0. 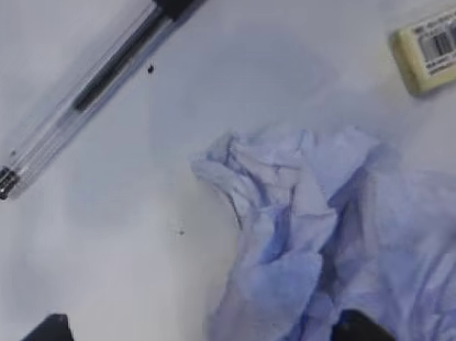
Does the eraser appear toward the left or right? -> Right
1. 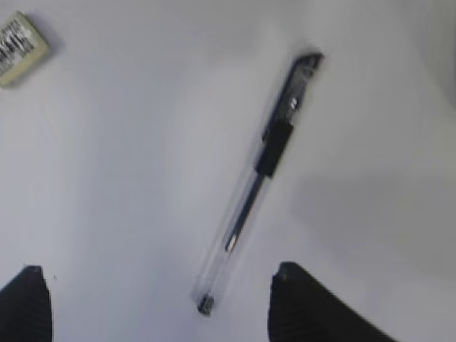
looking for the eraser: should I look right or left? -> Left
